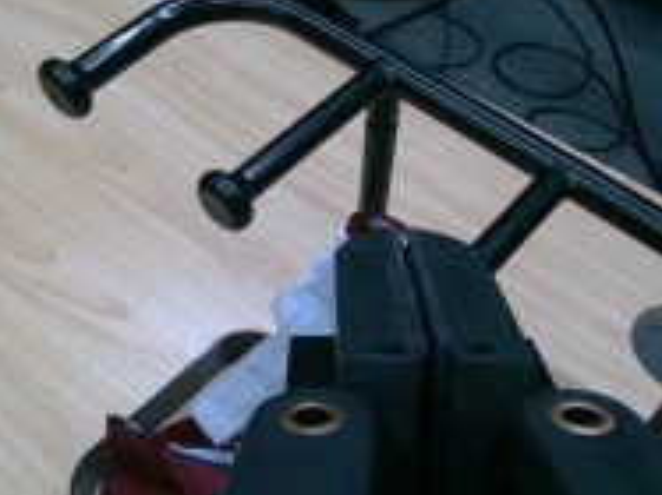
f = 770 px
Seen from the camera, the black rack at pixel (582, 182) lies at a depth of 14.6 centimetres.
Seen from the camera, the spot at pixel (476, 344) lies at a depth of 8.0 centimetres.
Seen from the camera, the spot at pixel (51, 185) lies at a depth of 39.2 centimetres.
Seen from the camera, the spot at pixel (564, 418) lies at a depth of 7.2 centimetres.
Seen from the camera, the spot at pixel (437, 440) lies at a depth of 8.1 centimetres.
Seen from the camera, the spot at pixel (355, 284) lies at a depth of 9.4 centimetres.
